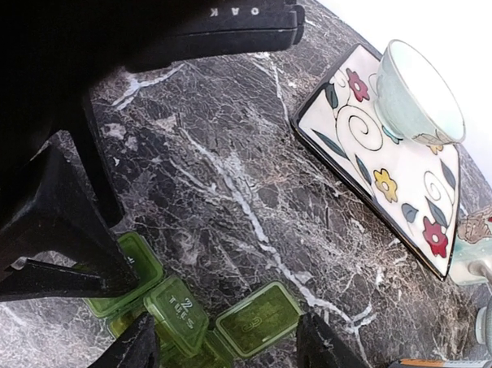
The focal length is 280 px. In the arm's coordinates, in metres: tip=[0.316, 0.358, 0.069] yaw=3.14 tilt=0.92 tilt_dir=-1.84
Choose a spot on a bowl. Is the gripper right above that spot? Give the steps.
Bowl: at (416, 106)
Spot straight below the gripper: (211, 322)
Error right in the picture: about 0.155 m
Error up in the picture: about 0.141 m
Picture right, in the arm's axes = (cos(yaw), sin(yaw)) = (cos(3.14), sin(3.14)) = (-1.000, 0.002)
Picture up, in the arm's axes = (-sin(yaw), cos(yaw)) = (-0.002, -1.000)
Move = error right * picture right + error up * picture up = 0.155 * (-1.000, 0.002) + 0.141 * (-0.002, -1.000) = (-0.155, -0.141) m
New position = tip + move = (0.316, 0.358) + (-0.155, -0.141) = (0.161, 0.217) m
Distance to move = sqrt((-0.155)^2 + (-0.141)^2) = 0.210 m
Lined up (within 0.02 m)? 0.210 >= 0.02, so no
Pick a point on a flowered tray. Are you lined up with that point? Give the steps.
Flowered tray: at (405, 179)
Spot straight below the gripper: (211, 322)
Error right in the picture: about 0.197 m
Error up in the picture: about 0.110 m
Picture right, in the arm's axes = (cos(yaw), sin(yaw)) = (cos(3.14), sin(3.14)) = (-1.000, 0.002)
Picture up, in the arm's axes = (-sin(yaw), cos(yaw)) = (-0.002, -1.000)
Move = error right * picture right + error up * picture up = 0.197 * (-1.000, 0.002) + 0.110 * (-0.002, -1.000) = (-0.197, -0.110) m
New position = tip + move = (0.316, 0.358) + (-0.197, -0.110) = (0.119, 0.248) m
Distance to move = sqrt((-0.197)^2 + (-0.110)^2) = 0.226 m
Lined up (within 0.02 m)? 0.226 >= 0.02, so no
